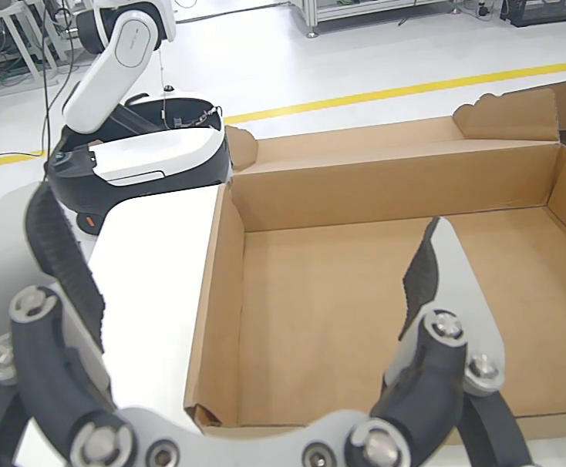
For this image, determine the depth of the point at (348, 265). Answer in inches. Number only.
13.8
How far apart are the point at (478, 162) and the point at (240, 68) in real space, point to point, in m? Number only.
2.493
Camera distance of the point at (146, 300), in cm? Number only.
35.1
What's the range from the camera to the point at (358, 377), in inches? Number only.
10.9
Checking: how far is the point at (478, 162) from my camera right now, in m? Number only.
0.359
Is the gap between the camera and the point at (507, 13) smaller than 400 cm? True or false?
True.
